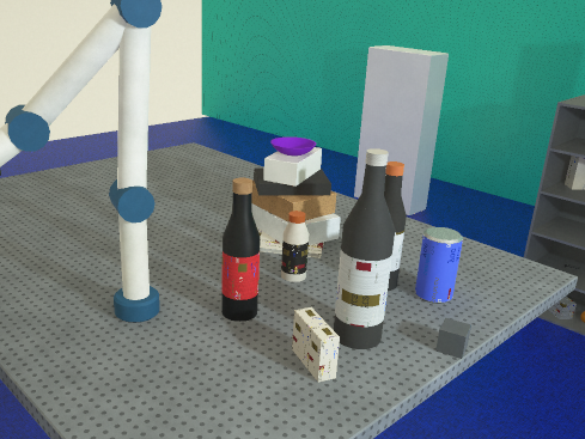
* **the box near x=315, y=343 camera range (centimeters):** 84.7
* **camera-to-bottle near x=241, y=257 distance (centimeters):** 94.9
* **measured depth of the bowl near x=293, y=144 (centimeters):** 131.5
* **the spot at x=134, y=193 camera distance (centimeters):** 89.3
